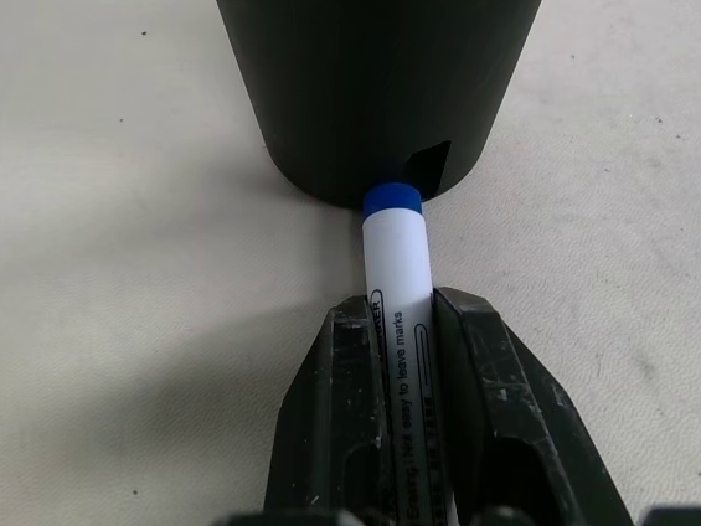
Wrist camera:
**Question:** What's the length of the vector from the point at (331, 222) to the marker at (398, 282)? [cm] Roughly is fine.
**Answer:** roughly 3 cm

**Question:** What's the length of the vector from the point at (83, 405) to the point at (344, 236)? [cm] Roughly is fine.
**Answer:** roughly 7 cm

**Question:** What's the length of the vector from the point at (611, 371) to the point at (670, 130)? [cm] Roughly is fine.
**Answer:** roughly 8 cm

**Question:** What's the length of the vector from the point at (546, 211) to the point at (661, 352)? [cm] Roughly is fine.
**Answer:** roughly 4 cm

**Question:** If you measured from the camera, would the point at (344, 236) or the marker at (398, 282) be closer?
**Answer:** the marker at (398, 282)

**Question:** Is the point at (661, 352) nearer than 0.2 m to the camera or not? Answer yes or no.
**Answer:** yes

